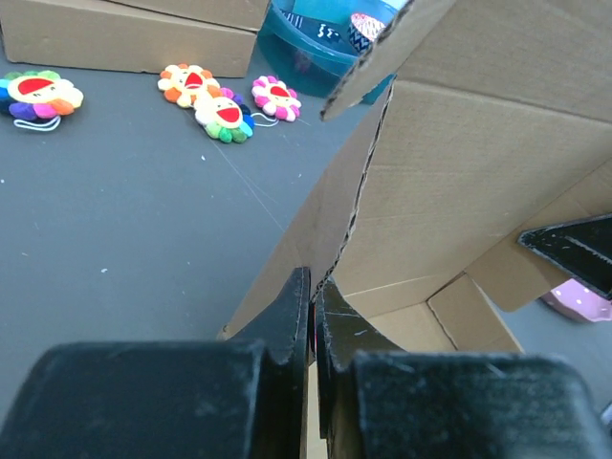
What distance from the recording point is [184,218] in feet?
1.11

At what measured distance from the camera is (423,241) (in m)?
0.25

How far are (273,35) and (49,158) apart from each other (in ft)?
1.11

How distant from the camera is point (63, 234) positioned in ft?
0.93

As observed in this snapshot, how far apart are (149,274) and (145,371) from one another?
285 millimetres

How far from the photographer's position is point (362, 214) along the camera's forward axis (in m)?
0.18

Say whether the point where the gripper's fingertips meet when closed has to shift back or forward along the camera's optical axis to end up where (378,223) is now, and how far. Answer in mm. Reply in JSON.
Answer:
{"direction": "forward", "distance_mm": 50}

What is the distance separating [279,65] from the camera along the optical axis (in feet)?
1.77

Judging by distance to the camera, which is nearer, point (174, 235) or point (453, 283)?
point (174, 235)

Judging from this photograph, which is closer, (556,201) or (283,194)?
(556,201)

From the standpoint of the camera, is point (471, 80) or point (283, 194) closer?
point (471, 80)

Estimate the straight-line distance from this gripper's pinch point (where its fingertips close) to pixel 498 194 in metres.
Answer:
0.15

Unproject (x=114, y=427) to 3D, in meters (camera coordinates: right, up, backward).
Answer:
(-0.016, -0.016, -0.030)

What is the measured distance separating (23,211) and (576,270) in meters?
0.42

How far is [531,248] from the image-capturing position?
30.6cm

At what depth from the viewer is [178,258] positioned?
1.027 feet

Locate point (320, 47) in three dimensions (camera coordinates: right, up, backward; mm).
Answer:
(13, 234, -475)

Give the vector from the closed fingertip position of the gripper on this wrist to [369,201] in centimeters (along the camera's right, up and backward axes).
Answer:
(2.7, 3.3, -2.7)

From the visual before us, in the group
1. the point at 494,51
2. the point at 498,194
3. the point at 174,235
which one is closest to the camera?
the point at 494,51

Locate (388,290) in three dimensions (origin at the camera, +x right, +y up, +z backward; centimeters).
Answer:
(6.5, -5.0, -31.3)

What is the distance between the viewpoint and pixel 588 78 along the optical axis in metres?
0.16

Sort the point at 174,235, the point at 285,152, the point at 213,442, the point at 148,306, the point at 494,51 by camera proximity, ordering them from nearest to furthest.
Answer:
the point at 213,442
the point at 494,51
the point at 148,306
the point at 174,235
the point at 285,152

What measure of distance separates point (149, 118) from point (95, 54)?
8.5 cm

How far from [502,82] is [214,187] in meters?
0.29

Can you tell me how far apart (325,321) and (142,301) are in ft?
0.76

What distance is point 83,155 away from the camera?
0.33 meters

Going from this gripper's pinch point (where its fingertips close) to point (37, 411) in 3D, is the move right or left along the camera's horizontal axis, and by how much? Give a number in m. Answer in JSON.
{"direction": "left", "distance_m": 0.024}
